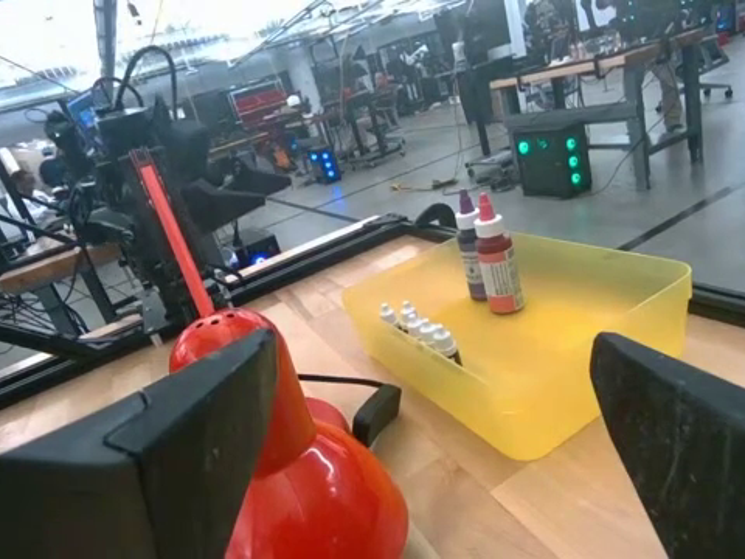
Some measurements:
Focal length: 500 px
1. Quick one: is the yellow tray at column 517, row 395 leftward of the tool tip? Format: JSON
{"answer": false}
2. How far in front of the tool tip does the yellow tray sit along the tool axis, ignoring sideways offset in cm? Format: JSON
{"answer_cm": 16}
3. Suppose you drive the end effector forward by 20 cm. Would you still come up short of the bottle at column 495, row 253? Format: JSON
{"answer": true}
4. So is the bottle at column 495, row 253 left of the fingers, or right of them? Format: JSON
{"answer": "right"}
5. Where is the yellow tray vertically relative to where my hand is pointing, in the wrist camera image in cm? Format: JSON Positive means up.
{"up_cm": -11}
